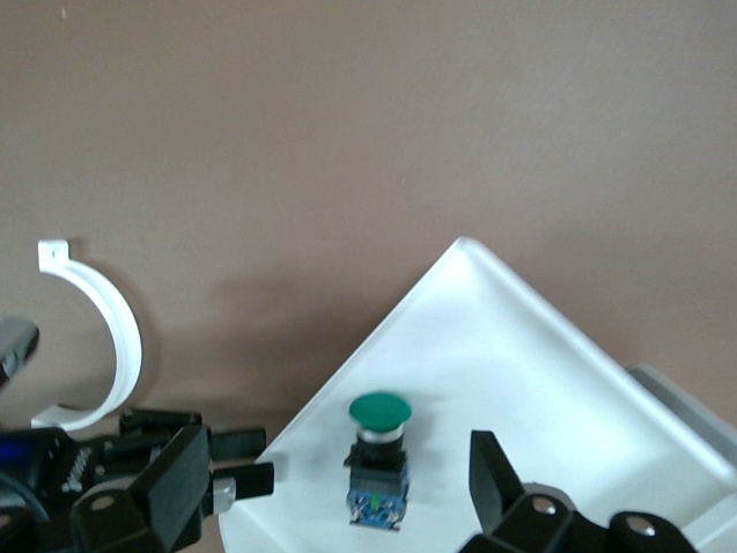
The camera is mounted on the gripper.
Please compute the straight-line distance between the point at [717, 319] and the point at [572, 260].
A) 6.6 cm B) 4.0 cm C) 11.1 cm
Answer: C)
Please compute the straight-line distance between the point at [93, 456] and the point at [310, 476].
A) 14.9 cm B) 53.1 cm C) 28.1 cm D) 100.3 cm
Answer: A)
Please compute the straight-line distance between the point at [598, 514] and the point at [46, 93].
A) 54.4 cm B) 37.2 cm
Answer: A)
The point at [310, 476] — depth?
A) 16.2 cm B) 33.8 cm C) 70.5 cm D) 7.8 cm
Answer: B)
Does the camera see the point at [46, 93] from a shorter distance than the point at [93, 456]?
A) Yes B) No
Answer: B)
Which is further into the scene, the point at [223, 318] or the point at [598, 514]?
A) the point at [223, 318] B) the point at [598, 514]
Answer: A)
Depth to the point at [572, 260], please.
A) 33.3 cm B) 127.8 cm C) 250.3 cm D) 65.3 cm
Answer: A)
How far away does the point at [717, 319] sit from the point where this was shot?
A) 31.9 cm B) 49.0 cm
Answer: A)
